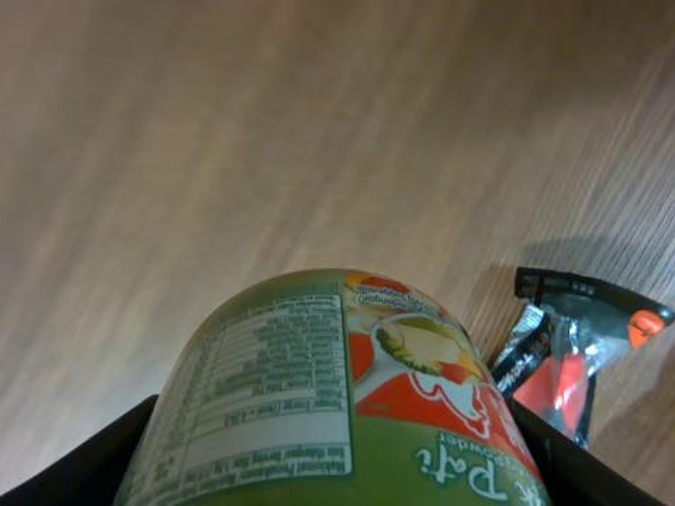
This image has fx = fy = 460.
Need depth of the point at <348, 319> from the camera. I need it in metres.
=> 0.078
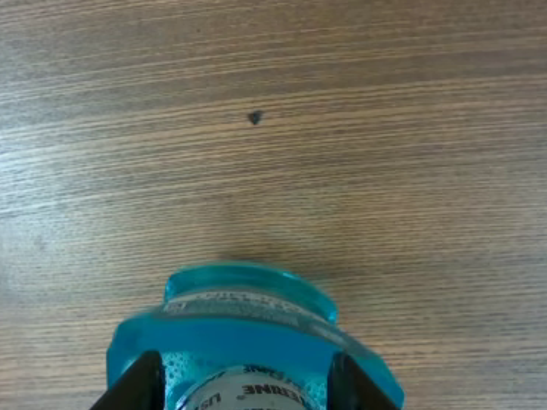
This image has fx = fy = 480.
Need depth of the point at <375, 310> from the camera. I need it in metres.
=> 0.266
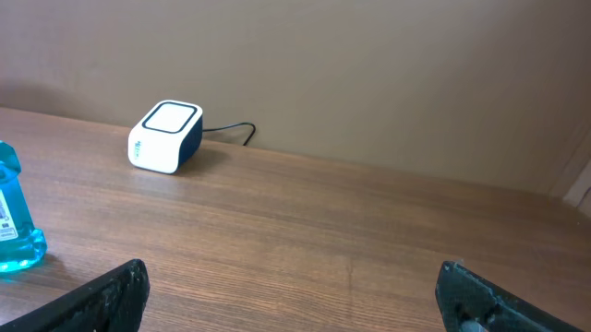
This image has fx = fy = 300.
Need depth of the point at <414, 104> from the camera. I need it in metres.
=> 0.575
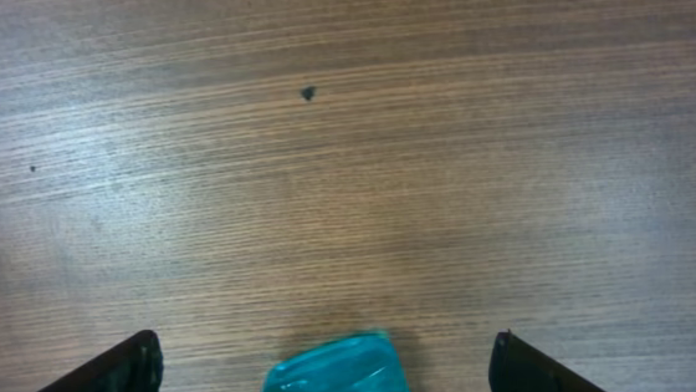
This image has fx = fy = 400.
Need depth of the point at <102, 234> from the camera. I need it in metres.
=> 0.220
